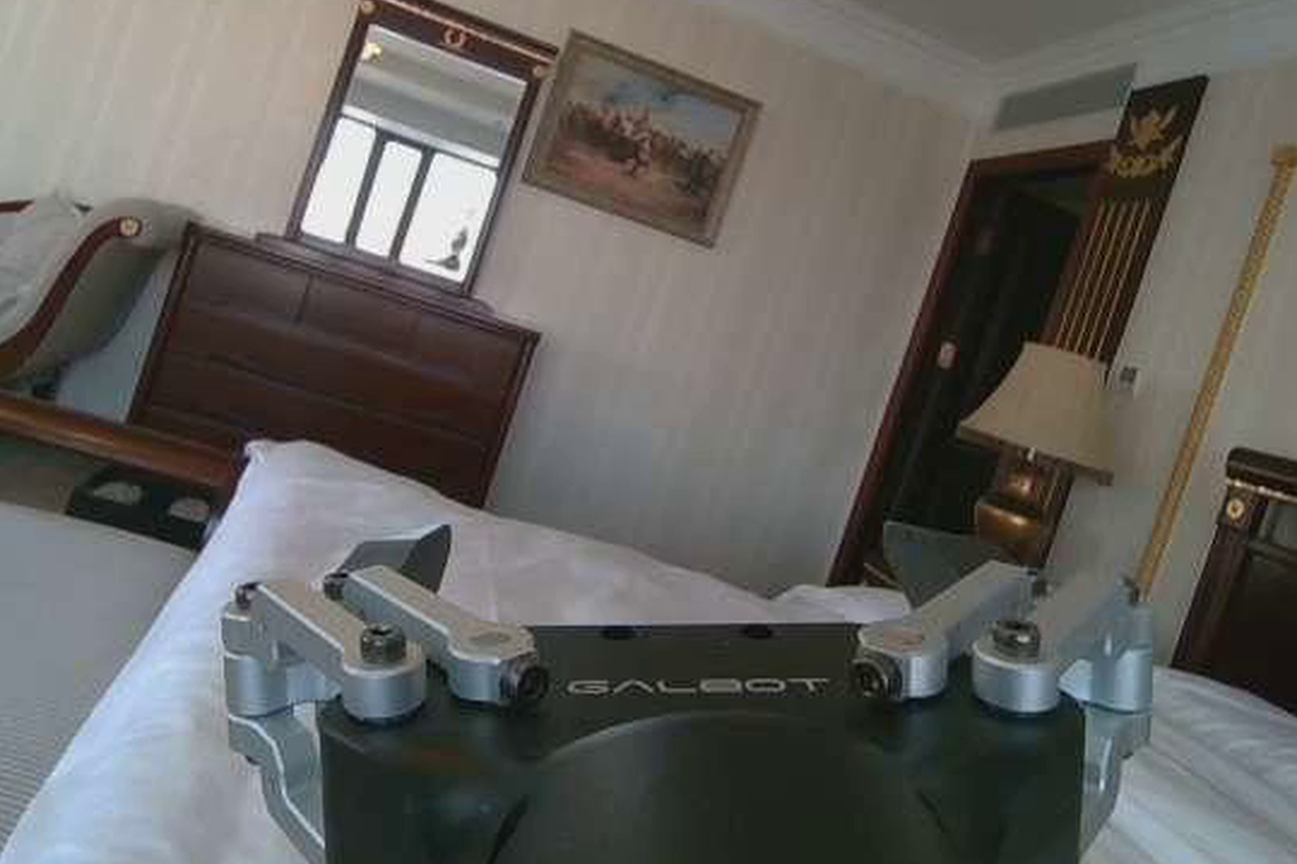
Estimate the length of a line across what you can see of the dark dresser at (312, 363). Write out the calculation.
Actual size: about 113.3 cm
Opposite edges: (161, 317), (508, 424)
Size in pixels = sqrt((508 - 161)^2 + (424 - 317)^2) = 363 px
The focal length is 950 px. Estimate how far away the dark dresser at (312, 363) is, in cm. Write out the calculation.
Distance = focal length * actual size / size in pixels = 950 * 113.3 / 363 = 296.5 cm
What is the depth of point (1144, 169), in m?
2.939
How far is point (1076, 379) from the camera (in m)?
2.578
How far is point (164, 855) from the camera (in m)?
0.574
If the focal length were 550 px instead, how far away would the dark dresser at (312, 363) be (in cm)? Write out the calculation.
Distance = focal length * actual size / size in pixels = 550 * 113.3 / 363 = 171.7 cm
